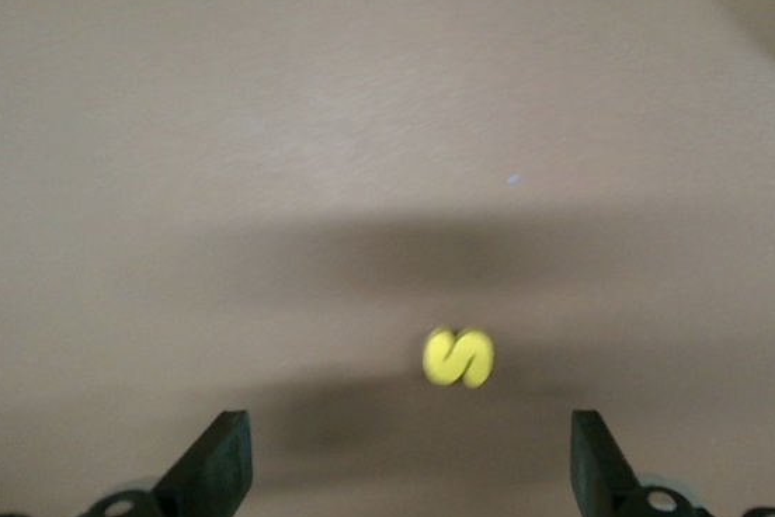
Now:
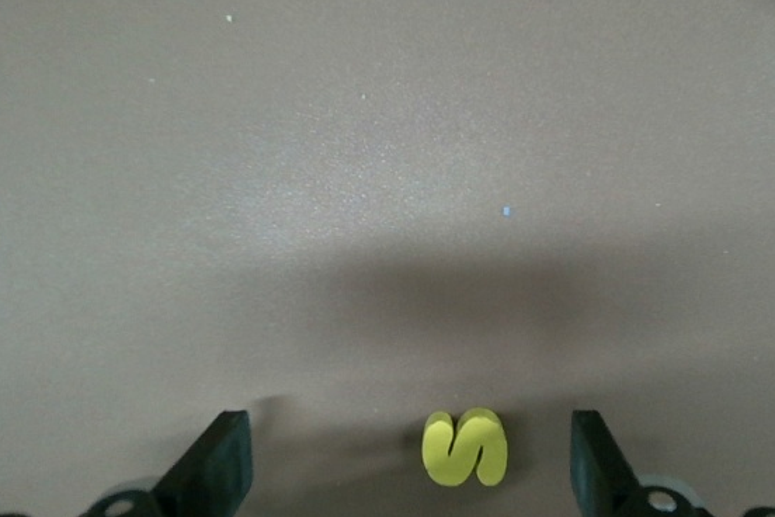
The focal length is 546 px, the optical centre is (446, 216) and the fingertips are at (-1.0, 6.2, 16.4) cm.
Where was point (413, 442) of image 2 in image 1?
[417, 348]
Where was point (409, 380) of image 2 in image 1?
[415, 305]
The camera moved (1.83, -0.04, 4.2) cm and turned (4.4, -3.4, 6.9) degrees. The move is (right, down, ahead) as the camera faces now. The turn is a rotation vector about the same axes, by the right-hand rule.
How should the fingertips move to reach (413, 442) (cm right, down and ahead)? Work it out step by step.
Same point in image 1: (417, 348)
Lens distortion: small
With the camera's turn undone = (417, 348) rotated by (-4.4, 3.4, -6.9) degrees = (468, 394)
Disparity in x = 468 - 413 = 55 px
Pixels from centre = 468 - 446 = 22 px
Depth = (focal length · move right - pixels from centre · move ahead) / disparity = (546 · 1.83 - 22 · 4.2) / 55 = (999.18 - 92.4) / 55 = 906.78 / 55 = 16.5 cm
Right of the camera = (x - centre x) · depth / focal length = (413 - 446) · 16.5 / 546 = -1.0 cm
Down from the camera = (y - centre y) · depth / focal length = (442 - 216) · 16.5 / 546 = 6.8 cm
Offset = (right, down, depth) - fingertips = (-1.0, 6.8, 16.5) - (-1.0, 6.2, 16.4) = (0.0, 0.6, 0.1) cm
Between the fingers? yes
